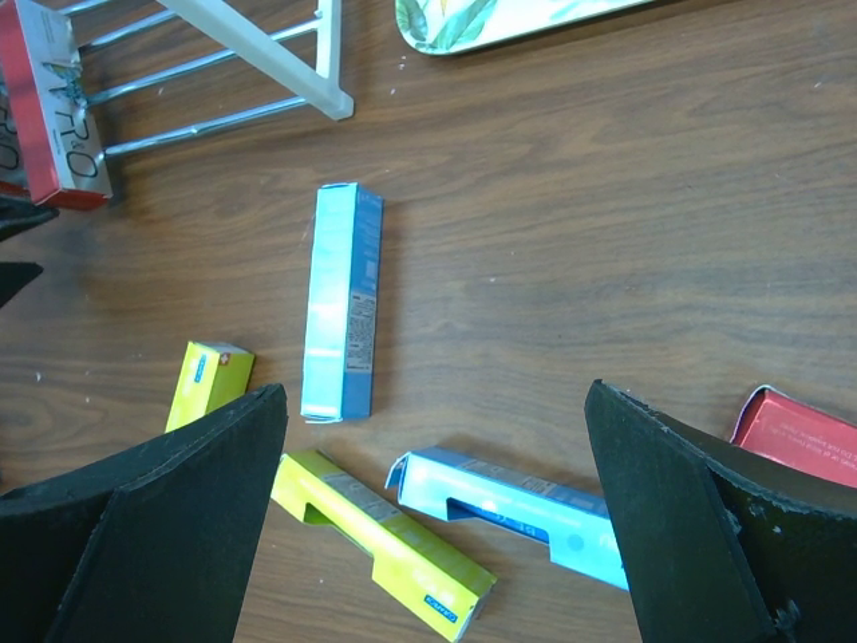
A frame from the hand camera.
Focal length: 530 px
Relative to the shiny bar @ (194, 130), is a rightward gripper move in the camera view a move toward or away from it? -> away from
Turn this picture through a half turn: is the red toothpaste carton @ (786, 432) then on the left or right of it? -> left
Is the claim 'the shiny bar @ (194, 130) is not on the right side of the photo' correct? -> yes
